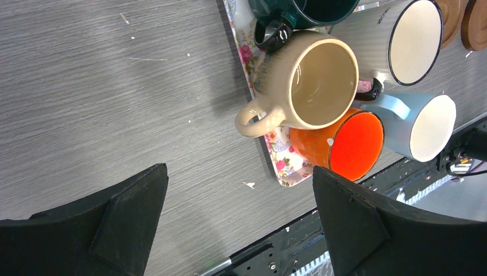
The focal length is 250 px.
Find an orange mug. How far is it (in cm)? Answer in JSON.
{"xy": [342, 146], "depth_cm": 27.7}
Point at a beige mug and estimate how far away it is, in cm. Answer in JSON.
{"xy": [306, 75], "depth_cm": 29.2}
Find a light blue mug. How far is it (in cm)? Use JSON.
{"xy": [416, 115], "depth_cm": 27.5}
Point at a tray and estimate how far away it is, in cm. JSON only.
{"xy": [293, 168], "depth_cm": 36.9}
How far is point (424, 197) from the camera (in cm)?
55.5
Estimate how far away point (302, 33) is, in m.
0.233
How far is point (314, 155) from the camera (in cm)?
29.5
